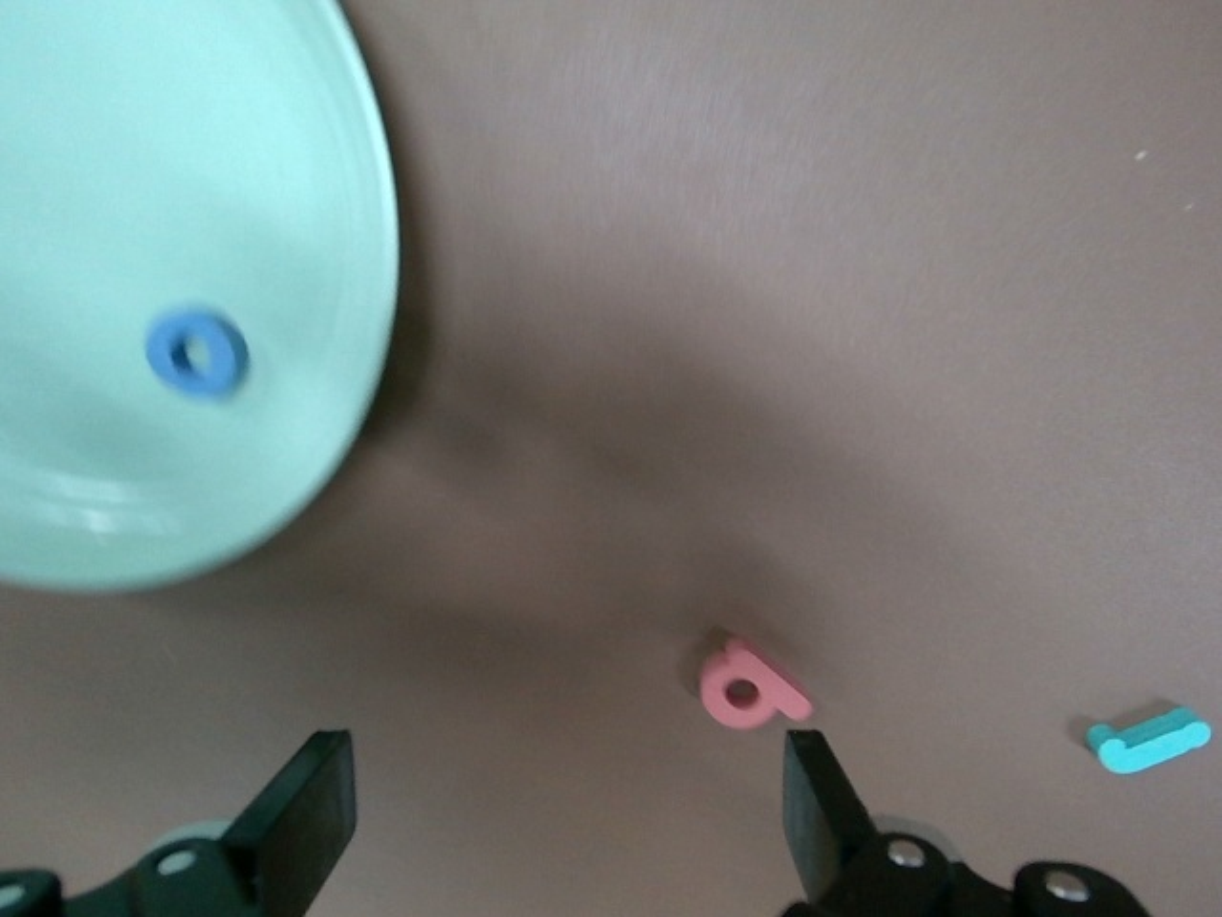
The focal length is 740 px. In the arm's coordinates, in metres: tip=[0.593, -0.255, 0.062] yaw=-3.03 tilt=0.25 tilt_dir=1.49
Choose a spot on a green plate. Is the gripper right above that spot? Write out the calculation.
Green plate: at (228, 172)
Spot straight below the gripper: (594, 593)
Gap right in the picture ≈ -0.093 m
Gap up in the picture ≈ 0.125 m
Picture right, in the arm's axes = (cos(yaw), sin(yaw)) = (cos(-3.03), sin(-3.03)) = (-0.994, -0.111)
Picture up, in the arm's axes = (-sin(yaw), cos(yaw)) = (0.111, -0.994)
Move = gap right · picture right + gap up · picture up = -0.093 · (-0.994, -0.111) + 0.125 · (0.111, -0.994) = (0.106, -0.114) m
New position = tip + move = (0.593, -0.255) + (0.106, -0.114) = (0.699, -0.369) m
Distance to move = √(0.106² + (-0.114)²) = 0.156 m
Lined up (within 0.02 m)? 0.156 ≥ 0.02, so no
